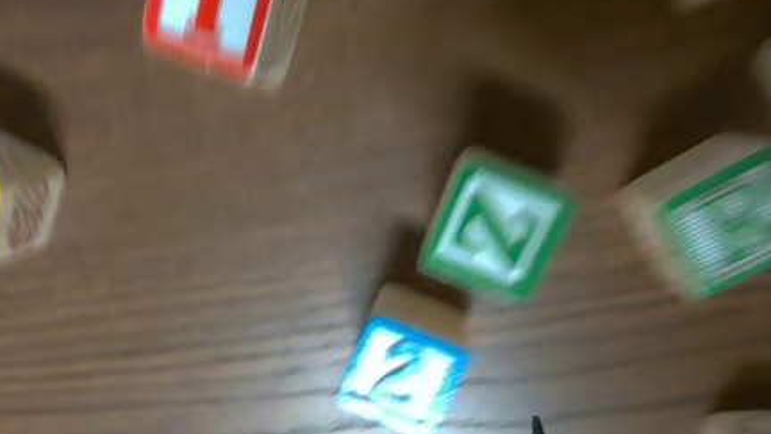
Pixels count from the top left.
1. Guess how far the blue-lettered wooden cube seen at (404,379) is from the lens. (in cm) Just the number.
16
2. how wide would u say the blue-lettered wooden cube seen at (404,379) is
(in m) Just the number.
0.03
